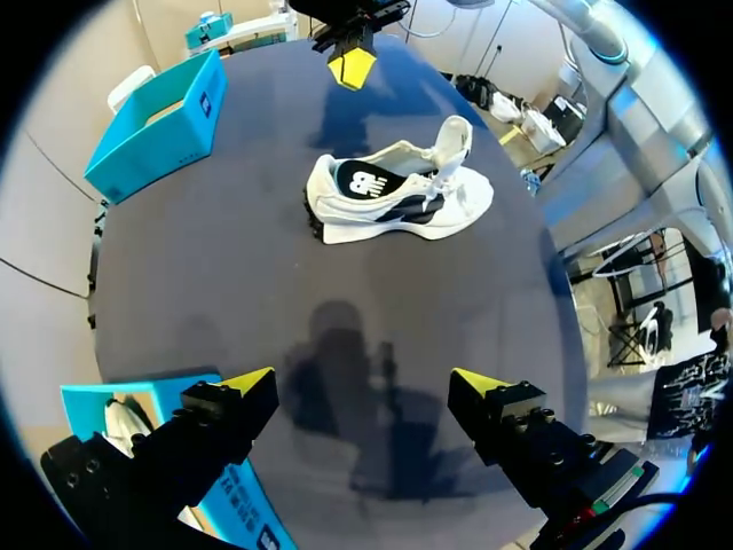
**At what distance from the camera does the shoe seen at [396, 195] appear? Measure in inches. Roughly is fine. Answer in JSON.**
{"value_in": 10}

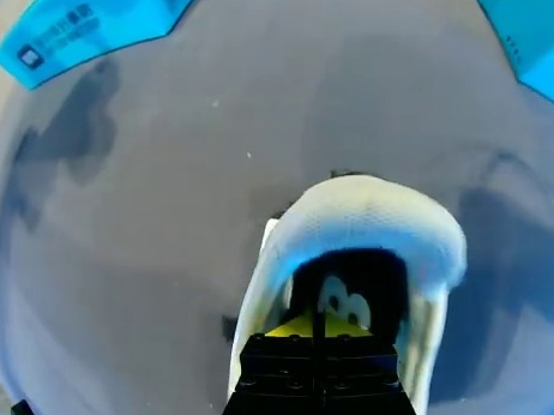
**At what distance from the camera does the spot at pixel [387, 78] appear? Measure in inches. Roughly is fine. Answer in JSON.**
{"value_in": 7}

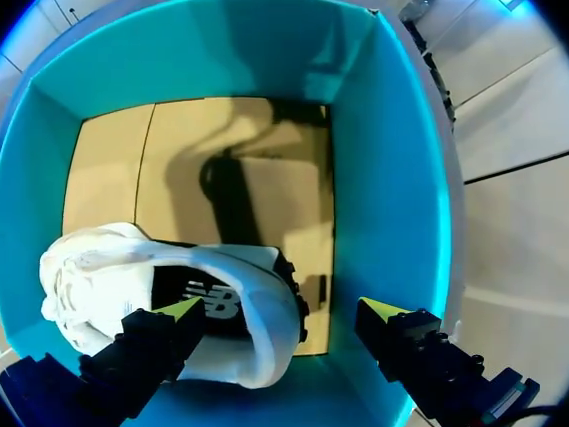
**At what distance from the camera does the spot at pixel [401, 244] appear? Measure in inches. Roughly is fine. Answer in JSON.**
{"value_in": 4}

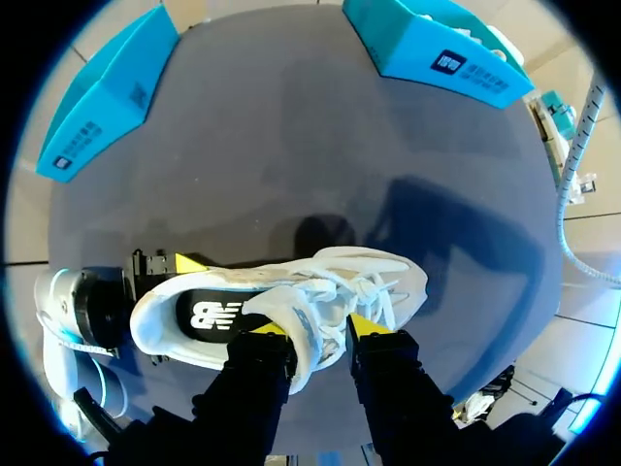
**At what distance from the camera does the dark insole seen at [218, 316] appear? Measure in inches. Roughly is fine. Answer in JSON.**
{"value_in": 7}

